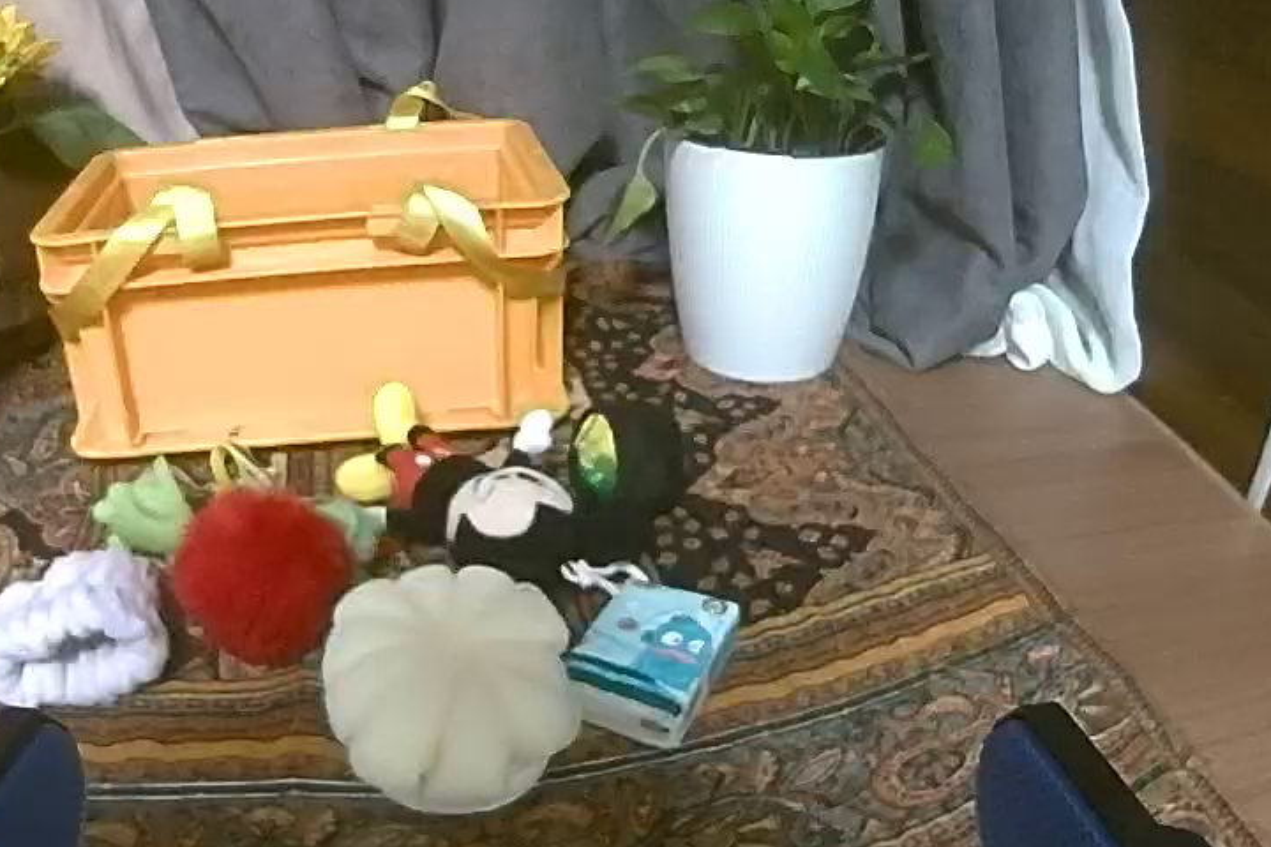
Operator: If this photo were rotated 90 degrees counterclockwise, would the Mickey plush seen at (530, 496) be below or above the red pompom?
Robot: above
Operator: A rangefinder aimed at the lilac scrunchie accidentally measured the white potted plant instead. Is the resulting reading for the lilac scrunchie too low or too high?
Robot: too high
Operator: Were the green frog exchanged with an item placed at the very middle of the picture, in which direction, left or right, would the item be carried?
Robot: left
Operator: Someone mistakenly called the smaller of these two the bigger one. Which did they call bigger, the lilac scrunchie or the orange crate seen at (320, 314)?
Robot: the lilac scrunchie
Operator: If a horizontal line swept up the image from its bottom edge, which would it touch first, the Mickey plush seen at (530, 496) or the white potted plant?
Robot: the Mickey plush
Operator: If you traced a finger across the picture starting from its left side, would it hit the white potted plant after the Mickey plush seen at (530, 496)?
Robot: yes
